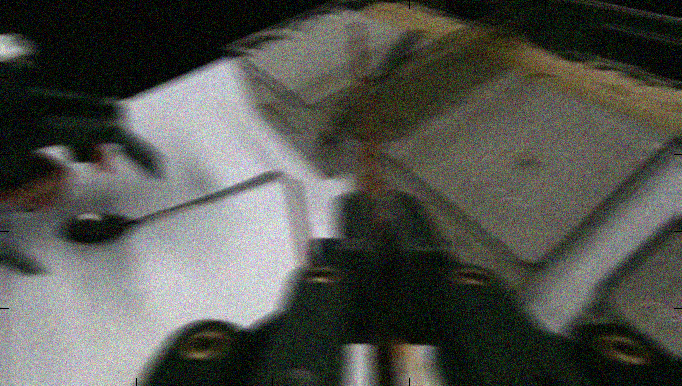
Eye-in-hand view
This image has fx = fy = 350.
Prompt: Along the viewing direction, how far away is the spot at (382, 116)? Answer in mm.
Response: 270

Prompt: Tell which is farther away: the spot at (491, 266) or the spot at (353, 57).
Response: spot at (353, 57)

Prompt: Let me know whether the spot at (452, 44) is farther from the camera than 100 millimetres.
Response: Yep.

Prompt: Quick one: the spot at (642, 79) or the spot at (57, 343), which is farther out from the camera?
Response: spot at (642, 79)

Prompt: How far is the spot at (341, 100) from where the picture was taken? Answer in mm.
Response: 257

